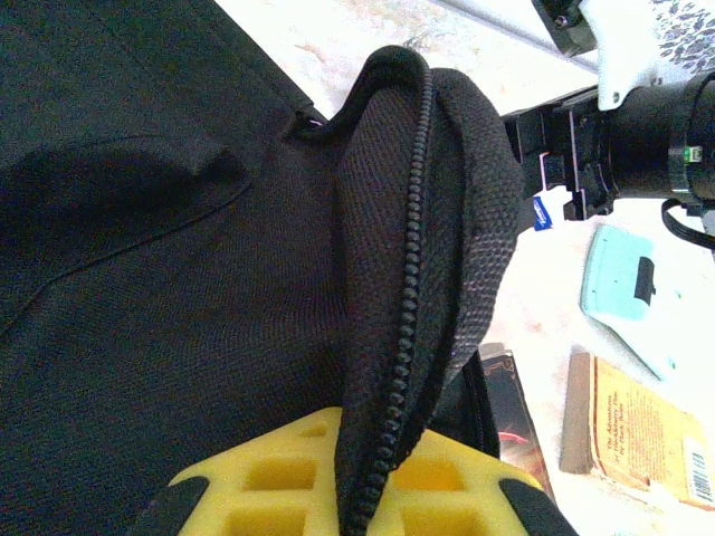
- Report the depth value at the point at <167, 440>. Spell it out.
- twelve centimetres
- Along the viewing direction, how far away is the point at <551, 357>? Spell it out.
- thirty-nine centimetres
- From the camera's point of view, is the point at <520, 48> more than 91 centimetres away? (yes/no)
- no
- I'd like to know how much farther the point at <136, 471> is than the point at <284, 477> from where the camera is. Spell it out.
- five centimetres
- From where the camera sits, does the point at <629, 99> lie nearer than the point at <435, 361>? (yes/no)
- no
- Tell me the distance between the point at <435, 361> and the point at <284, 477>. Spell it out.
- three centimetres
